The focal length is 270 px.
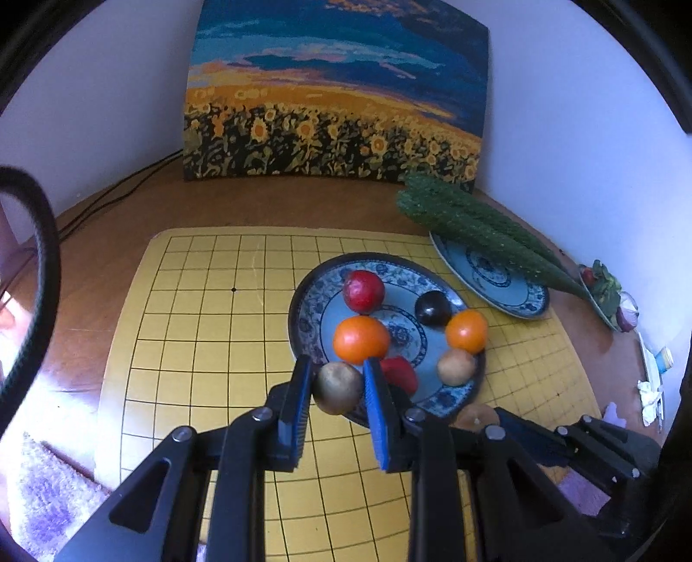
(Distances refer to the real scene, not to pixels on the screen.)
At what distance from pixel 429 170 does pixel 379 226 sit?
0.196m

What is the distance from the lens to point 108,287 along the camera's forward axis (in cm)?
16.7

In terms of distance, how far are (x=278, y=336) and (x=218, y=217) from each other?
15.7 centimetres

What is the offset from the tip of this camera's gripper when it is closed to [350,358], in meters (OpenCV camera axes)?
(0.009, 0.002, 0.018)

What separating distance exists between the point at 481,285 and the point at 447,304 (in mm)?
91

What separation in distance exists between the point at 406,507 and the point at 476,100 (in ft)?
1.850

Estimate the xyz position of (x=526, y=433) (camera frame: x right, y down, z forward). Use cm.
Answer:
(9.8, 7.1, 9.4)

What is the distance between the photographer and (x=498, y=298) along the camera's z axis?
23.8cm

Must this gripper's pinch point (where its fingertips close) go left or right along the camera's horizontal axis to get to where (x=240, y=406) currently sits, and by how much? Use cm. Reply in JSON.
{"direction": "left", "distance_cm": 5.4}

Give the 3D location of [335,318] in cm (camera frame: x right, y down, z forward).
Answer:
(0.1, 1.7, 18.6)

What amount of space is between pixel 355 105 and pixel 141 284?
0.342 m

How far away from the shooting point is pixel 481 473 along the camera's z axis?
0.182ft

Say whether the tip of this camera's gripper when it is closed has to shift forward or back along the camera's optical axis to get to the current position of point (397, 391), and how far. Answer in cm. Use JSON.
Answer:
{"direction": "back", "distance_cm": 3.8}

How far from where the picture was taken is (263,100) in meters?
0.266

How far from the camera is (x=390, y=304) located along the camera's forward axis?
0.673ft

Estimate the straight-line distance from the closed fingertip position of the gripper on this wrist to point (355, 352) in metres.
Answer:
0.020

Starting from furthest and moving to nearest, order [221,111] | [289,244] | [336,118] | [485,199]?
[485,199] → [336,118] → [221,111] → [289,244]

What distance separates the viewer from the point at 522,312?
0.716 feet

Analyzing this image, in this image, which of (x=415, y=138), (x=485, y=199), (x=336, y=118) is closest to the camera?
(x=336, y=118)

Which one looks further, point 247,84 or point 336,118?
point 336,118

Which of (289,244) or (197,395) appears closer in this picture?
(197,395)

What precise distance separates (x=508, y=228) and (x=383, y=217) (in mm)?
158

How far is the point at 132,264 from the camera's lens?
18.8 cm

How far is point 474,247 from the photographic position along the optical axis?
0.245 meters

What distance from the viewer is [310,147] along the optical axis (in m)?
0.320

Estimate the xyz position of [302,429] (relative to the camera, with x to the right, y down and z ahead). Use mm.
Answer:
(-11, 46, 82)

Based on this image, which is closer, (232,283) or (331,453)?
(331,453)
